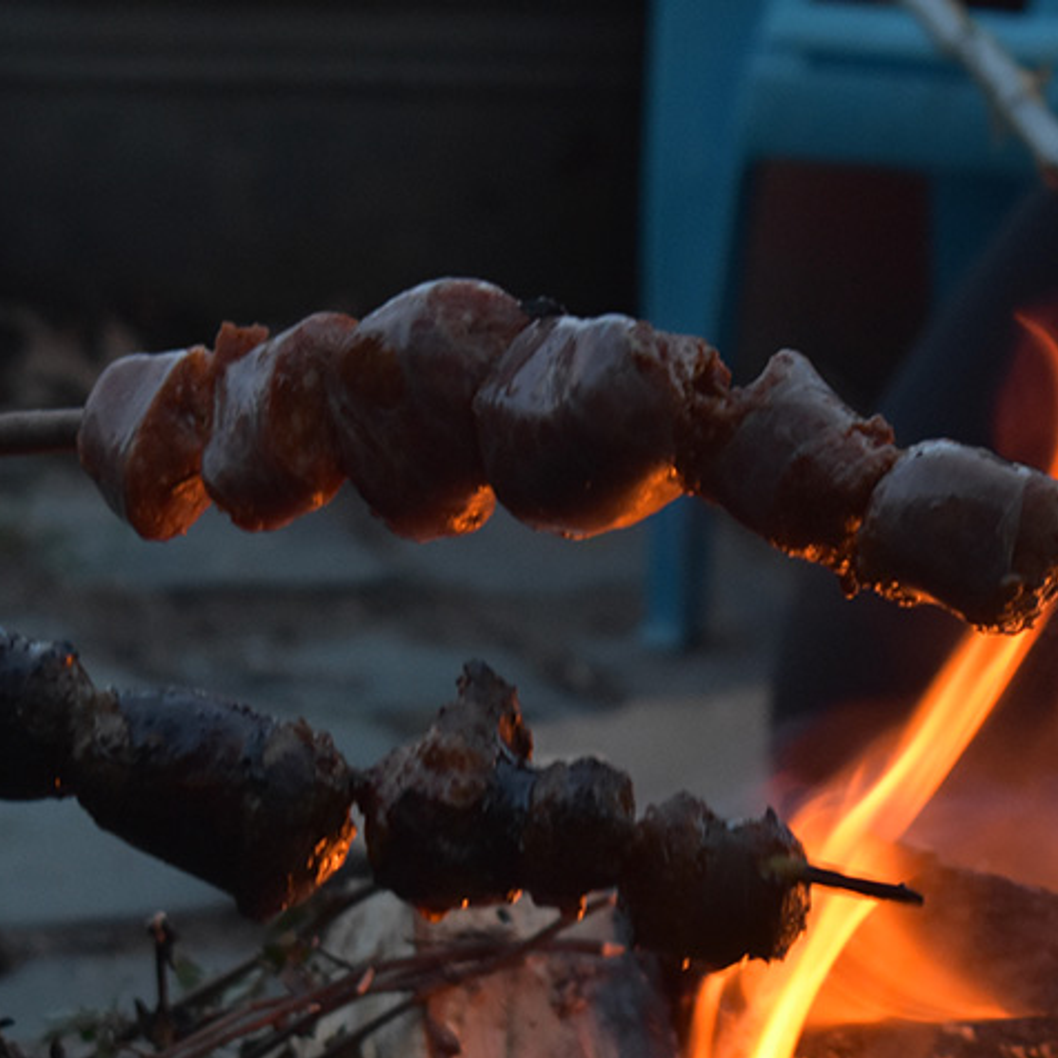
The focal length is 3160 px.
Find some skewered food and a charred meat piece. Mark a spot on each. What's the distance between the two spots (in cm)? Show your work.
Skewered food: at (214, 770), depth: about 61.5 cm
Charred meat piece: at (492, 812), depth: about 62.3 cm
Offset in the image plane: about 5.5 cm
Depth offset = 62.3 - 61.5 = 0.8 cm
Straight-line distance = sqrt(offset in the image plane^2 + depth offset^2) = sqrt(5.5^2 + 0.8^2) = 5.6 cm
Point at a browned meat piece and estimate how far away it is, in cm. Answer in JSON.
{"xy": [218, 794], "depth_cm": 61.5}
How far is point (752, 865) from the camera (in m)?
0.618
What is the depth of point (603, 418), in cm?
59.0
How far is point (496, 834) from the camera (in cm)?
62.3
